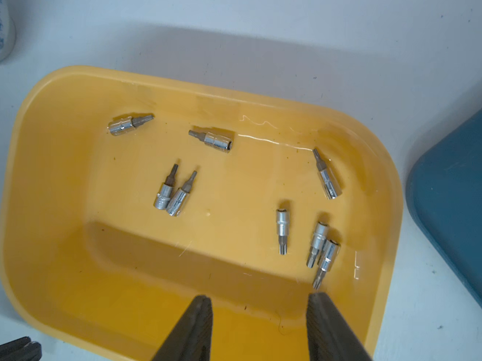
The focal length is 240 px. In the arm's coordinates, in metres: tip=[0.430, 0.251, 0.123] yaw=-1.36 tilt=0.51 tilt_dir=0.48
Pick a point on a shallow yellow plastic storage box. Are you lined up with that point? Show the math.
Shallow yellow plastic storage box: at (105, 266)
Spot straight below the gripper: (261, 231)
Gap right in the image ≈ -0.136 m
Gap up in the image ≈ -0.033 m
Image right, in the arm's axes = (cos(yaw), sin(yaw)) = (cos(-1.36), sin(-1.36)) = (0.209, -0.978)
Image up, in the arm's axes = (-sin(yaw), cos(yaw)) = (0.978, 0.209)
Move = gap right * image right + gap up * image up = -0.136 * (0.209, -0.978) + (-0.033) * (0.978, 0.209) = (-0.061, 0.126) m
New position = tip + move = (0.430, 0.251) + (-0.061, 0.126) = (0.369, 0.377) m
Distance to move = sqrt((-0.061)^2 + 0.126^2) = 0.140 m
Lined up (within 0.02 m)? 0.140 >= 0.02, so no
